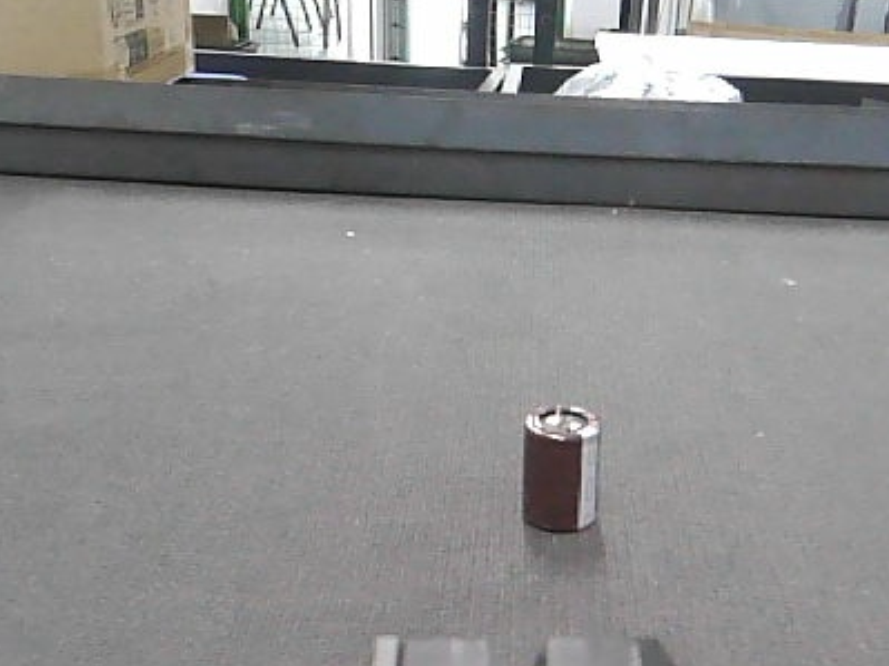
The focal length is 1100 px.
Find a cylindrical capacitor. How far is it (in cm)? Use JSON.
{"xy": [562, 471], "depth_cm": 42.2}
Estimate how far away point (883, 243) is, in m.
0.836
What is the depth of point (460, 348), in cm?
61.3
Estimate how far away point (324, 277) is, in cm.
71.0
